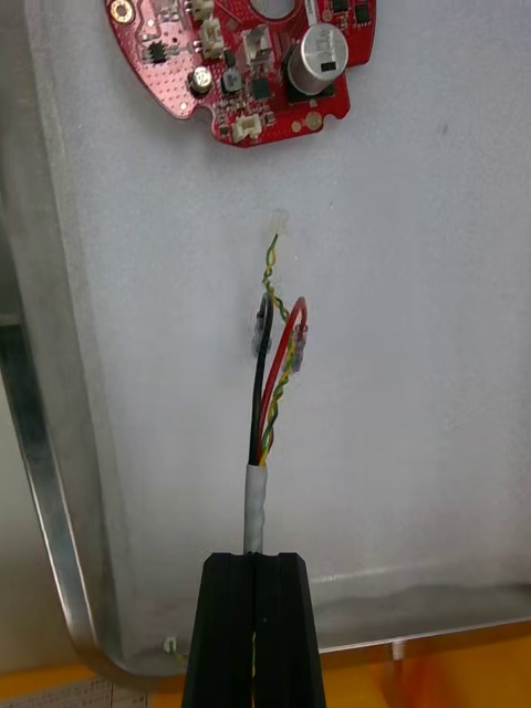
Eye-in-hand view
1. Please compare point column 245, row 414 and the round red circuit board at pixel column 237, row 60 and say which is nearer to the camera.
The round red circuit board at pixel column 237, row 60
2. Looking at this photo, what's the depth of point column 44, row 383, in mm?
153 mm
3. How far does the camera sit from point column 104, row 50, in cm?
14.6 cm
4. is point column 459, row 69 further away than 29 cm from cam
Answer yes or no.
No
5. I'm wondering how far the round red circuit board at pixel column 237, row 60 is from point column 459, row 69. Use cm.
8.3 cm
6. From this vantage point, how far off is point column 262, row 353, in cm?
17.2 cm
